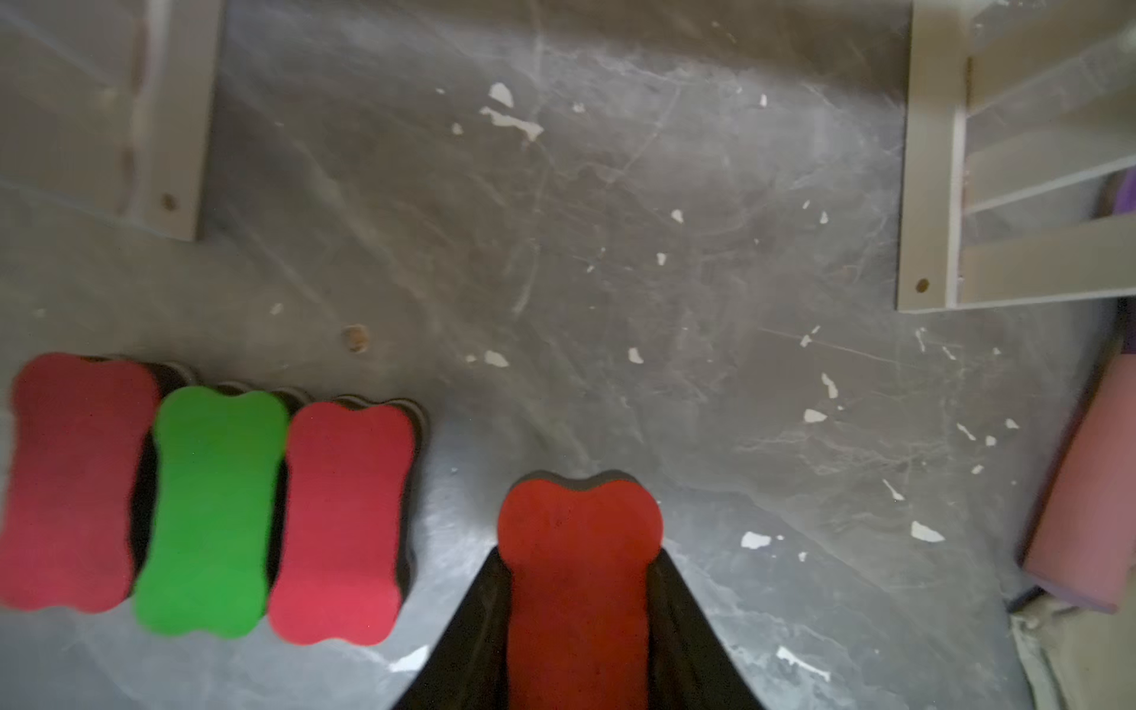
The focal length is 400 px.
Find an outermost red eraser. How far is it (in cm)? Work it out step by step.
Pixel: (577, 541)
Edges: (512, 594), (646, 594)
Apparent size = 646 - 512 = 134 px
Physical size ~ 2.7 cm
Depth = focal length * physical size / apparent size = 400 * 2.7 / 134 = 8.1 cm
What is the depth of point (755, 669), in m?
0.162
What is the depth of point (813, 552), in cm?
16.7
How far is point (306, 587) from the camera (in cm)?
12.6
